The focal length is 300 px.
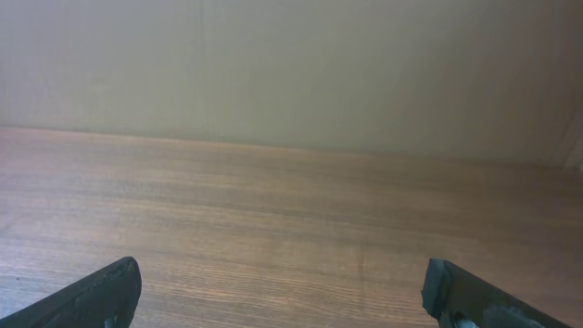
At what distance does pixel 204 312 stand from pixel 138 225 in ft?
0.55

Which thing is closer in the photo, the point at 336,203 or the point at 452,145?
the point at 336,203

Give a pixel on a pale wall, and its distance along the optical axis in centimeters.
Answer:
(290, 62), 56.0 centimeters

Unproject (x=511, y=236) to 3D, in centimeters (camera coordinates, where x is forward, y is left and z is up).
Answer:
(40.0, -29.2, -9.7)

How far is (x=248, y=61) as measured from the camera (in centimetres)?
56.6

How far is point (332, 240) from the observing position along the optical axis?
379 millimetres

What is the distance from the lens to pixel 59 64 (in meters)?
0.60

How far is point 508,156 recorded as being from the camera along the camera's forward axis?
60.0 cm

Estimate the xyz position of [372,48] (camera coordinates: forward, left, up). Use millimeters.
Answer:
(536, -144, 206)

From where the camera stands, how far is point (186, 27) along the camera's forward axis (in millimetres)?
548

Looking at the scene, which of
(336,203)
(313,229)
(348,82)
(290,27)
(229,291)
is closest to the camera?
(229,291)

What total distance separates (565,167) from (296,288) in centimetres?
62.0

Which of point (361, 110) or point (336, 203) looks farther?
point (361, 110)

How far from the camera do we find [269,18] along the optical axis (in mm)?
529

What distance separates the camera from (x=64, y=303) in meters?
0.06

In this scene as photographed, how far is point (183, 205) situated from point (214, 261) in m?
0.13

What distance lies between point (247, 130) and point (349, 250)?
35.8cm

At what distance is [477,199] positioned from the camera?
1.570 feet
